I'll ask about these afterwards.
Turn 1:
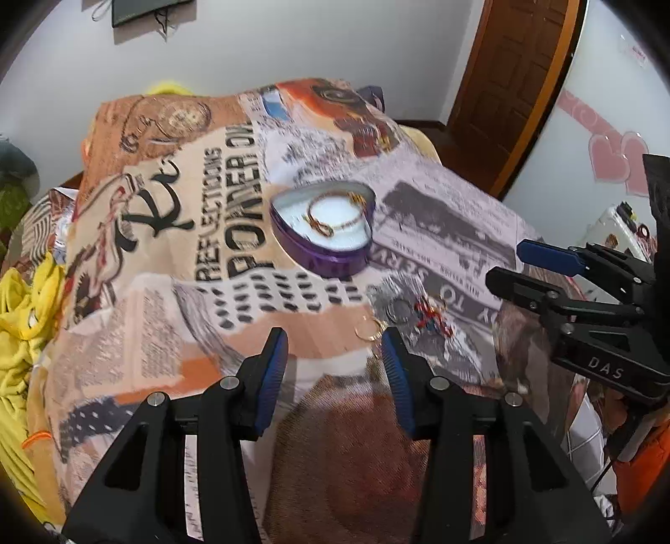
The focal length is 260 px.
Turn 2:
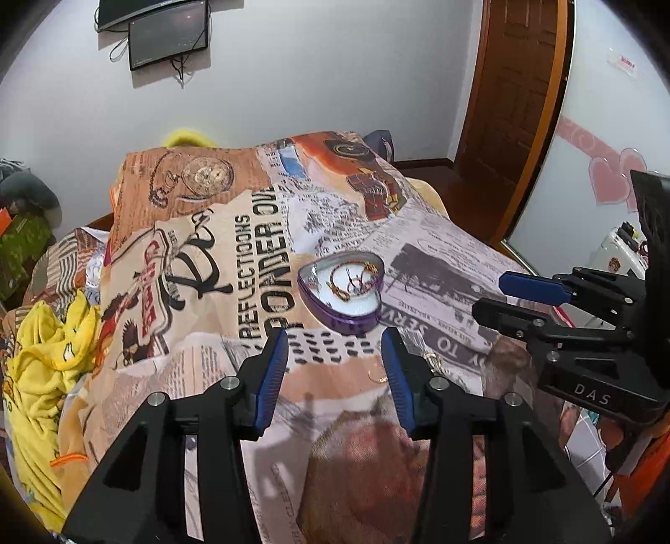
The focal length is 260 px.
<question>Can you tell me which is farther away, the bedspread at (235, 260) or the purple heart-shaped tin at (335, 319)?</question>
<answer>The bedspread</answer>
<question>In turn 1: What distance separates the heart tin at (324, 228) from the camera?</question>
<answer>About 22.3 cm</answer>
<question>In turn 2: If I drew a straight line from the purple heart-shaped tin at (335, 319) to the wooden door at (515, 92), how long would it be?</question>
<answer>About 200.4 cm</answer>
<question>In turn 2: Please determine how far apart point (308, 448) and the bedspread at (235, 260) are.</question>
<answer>About 25.1 cm</answer>
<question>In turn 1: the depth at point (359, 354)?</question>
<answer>About 17.4 cm</answer>
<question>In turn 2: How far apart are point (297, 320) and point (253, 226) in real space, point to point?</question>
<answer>About 17.1 cm</answer>
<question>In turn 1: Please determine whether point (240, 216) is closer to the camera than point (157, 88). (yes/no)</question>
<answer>Yes</answer>
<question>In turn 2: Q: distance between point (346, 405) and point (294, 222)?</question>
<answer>About 26.8 cm</answer>
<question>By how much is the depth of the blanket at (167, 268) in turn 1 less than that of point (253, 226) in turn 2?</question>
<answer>18.9 cm</answer>
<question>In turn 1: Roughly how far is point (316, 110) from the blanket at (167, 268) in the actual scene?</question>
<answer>About 53.5 cm</answer>
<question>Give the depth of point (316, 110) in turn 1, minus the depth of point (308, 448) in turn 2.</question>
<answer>38.3 cm</answer>
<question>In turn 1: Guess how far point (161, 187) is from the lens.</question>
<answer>About 23.6 cm</answer>
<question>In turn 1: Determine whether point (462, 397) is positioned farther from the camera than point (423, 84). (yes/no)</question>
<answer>No</answer>
